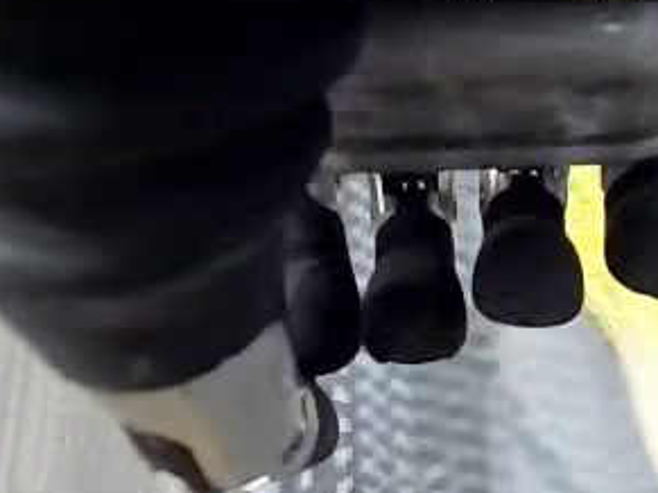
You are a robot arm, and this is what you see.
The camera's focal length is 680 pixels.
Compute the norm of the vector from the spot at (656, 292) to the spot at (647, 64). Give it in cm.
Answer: 4.9
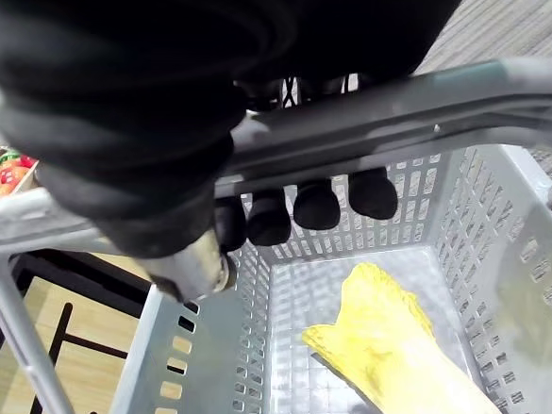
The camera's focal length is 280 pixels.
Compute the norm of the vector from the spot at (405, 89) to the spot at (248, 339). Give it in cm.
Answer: 30.2
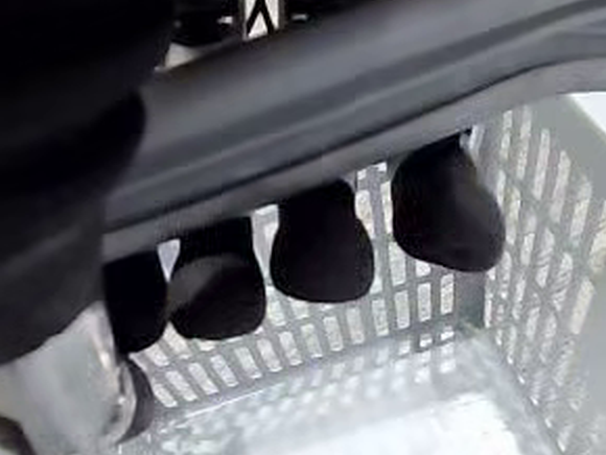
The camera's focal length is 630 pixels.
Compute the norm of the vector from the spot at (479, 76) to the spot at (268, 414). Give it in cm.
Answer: 33.8
